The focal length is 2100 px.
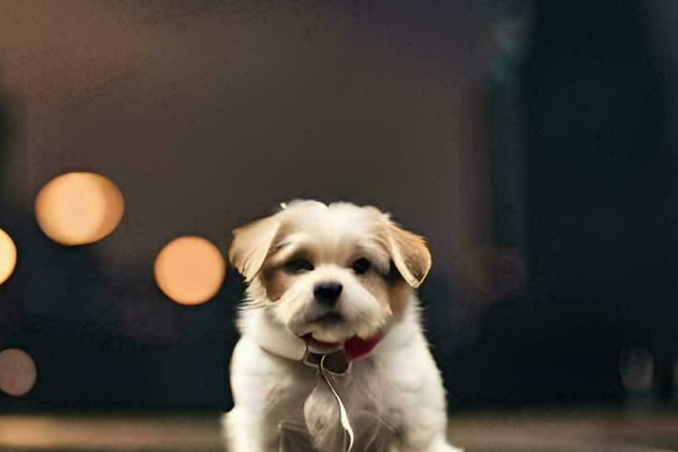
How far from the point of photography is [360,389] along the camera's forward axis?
32.0ft

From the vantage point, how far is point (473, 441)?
31.2m

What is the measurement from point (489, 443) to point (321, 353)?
800 inches

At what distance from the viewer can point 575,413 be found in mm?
49536

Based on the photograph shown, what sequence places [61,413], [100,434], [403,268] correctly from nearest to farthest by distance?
[403,268]
[100,434]
[61,413]

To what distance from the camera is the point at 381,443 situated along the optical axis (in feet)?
32.4

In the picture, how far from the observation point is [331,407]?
9.75m

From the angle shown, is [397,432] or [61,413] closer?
[397,432]

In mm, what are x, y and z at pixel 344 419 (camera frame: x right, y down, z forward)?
(26, 889, 9658)

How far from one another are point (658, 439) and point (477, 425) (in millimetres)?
10109

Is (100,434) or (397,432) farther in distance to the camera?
(100,434)

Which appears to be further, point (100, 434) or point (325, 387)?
point (100, 434)

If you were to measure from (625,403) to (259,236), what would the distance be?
5703 cm

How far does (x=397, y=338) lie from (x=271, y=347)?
1.97 ft

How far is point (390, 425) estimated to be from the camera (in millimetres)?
9779

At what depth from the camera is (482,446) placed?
28660 mm

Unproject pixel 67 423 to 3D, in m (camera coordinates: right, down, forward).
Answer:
(-5.43, 3.95, 41.80)

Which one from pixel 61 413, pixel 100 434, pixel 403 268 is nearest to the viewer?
pixel 403 268

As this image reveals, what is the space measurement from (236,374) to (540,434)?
24.7 m

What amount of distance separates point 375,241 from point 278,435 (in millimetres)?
1046

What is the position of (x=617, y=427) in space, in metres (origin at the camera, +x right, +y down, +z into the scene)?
(4.89, 3.56, 37.27)

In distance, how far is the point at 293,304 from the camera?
944cm

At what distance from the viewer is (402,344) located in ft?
32.6
